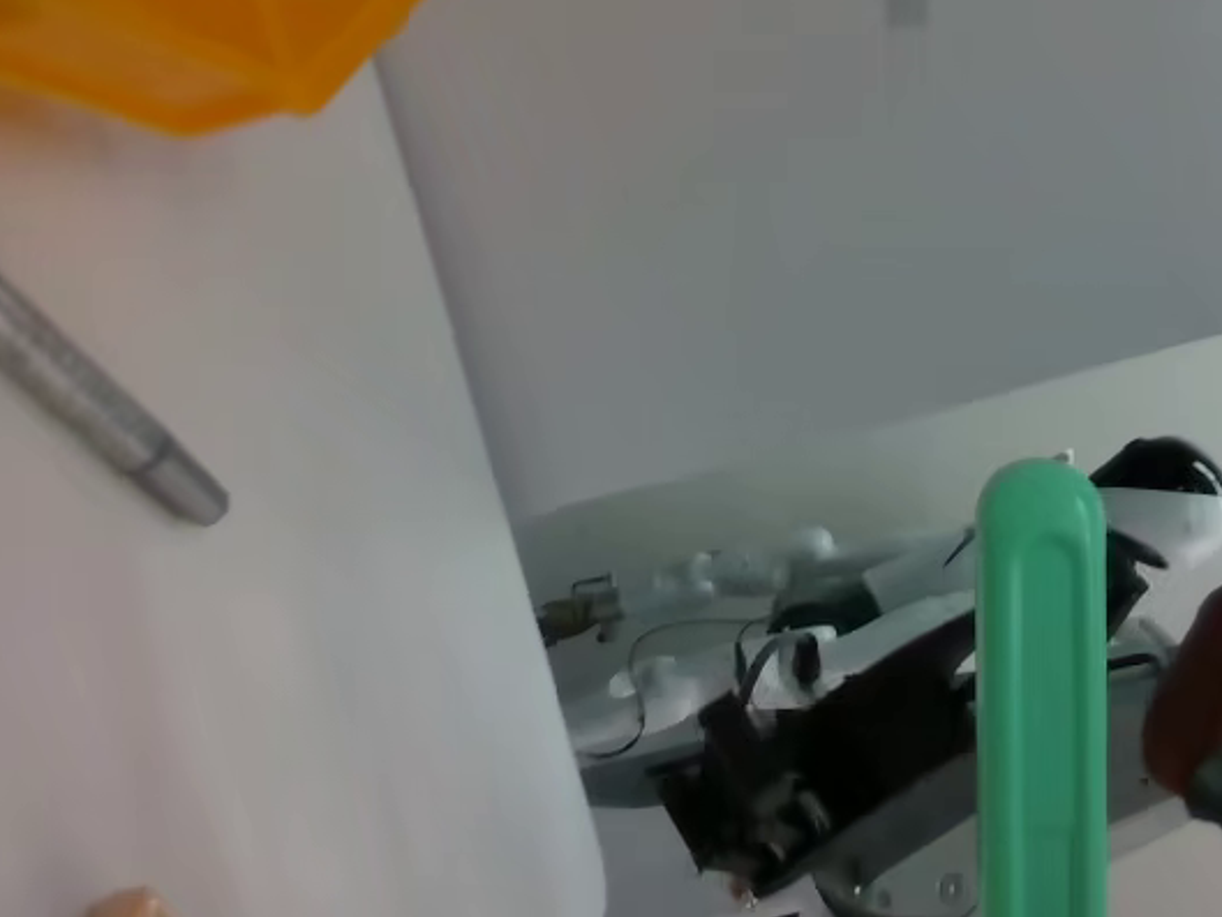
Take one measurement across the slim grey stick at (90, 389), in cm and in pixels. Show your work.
Real size ≈ 1.4 cm
Edges: (63, 419), (105, 373)
Size in pixels = √((105 - 63)² + (419 - 373)²) = 62 px
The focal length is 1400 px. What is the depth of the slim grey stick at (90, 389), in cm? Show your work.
Distance = focal length · real size / size in pixels = 1400 · 1.4 / 62 = 31.6 cm
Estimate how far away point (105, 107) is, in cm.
33.6
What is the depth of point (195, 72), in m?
0.331
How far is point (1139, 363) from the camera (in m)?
2.448
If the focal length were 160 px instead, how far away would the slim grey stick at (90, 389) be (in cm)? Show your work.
Distance = focal length · real size / size in pixels = 160 · 1.4 / 62 = 3.6 cm
